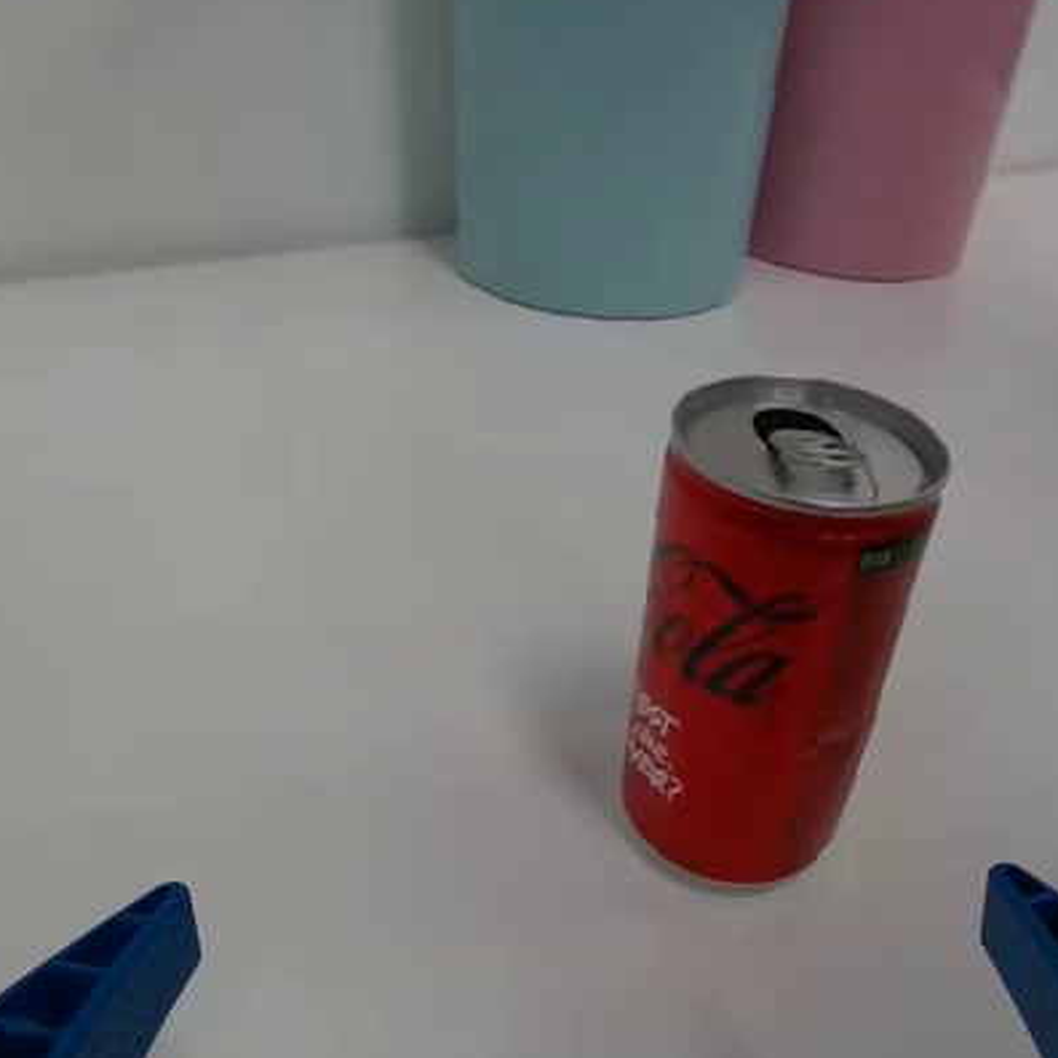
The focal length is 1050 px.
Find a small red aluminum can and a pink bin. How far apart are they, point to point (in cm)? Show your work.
Small red aluminum can: at (776, 671), depth ≈ 19.8 cm
Pink bin: at (917, 14), depth ≈ 50.1 cm
Offset in the image plane ≈ 32.1 cm
Depth offset = 50.1 - 19.8 = 30.3 cm
Distance = √(offset in the image plane² + depth offset²) = √(32.1² + 30.3²) = 44.1 cm
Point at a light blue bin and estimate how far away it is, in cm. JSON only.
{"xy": [626, 14], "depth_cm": 42.8}
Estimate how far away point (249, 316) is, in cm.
48.2
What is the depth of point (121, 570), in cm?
31.9
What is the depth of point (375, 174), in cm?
56.0
